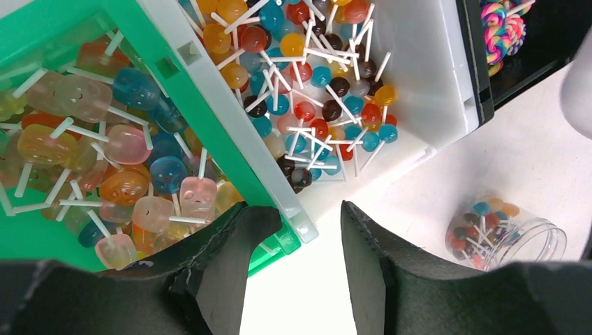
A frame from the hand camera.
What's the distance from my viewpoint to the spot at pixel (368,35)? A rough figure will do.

Close to 18 cm.

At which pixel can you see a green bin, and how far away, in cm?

(202,132), 12 cm

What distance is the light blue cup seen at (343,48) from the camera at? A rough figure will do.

There isn't a light blue cup in this view.

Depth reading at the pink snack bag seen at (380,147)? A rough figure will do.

I don't see a pink snack bag.

